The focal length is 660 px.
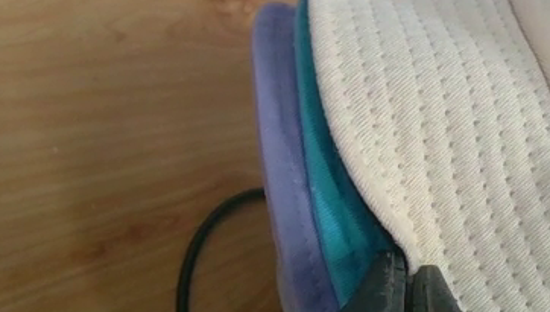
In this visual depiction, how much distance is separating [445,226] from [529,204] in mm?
20

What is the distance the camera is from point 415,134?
0.14 m

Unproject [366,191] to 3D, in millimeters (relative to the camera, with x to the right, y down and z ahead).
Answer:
(20, 7, 138)

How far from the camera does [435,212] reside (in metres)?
0.14

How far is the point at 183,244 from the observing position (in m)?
0.31

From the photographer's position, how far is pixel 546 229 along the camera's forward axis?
0.450ft

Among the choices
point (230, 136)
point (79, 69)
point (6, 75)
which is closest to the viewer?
point (6, 75)

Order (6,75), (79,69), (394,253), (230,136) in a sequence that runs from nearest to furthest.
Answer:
(394,253)
(6,75)
(79,69)
(230,136)

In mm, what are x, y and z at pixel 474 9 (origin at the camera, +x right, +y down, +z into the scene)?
(50, -37, 159)

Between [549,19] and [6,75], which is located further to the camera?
[6,75]

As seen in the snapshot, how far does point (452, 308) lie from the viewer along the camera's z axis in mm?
106

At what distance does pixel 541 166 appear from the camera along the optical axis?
0.463ft

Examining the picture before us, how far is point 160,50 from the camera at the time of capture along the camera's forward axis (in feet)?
1.13

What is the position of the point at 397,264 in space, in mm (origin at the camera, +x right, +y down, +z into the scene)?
(25, 22, 133)

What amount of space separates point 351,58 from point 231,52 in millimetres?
234

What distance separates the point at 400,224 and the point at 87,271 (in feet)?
0.56

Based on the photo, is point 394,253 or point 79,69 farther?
point 79,69

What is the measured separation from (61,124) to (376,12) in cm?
17.5

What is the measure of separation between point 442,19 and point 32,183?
0.18 meters

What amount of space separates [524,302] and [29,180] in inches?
8.01

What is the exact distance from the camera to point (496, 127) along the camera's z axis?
14.4cm

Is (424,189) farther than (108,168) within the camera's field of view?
No

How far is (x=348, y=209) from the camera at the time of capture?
5.60 inches
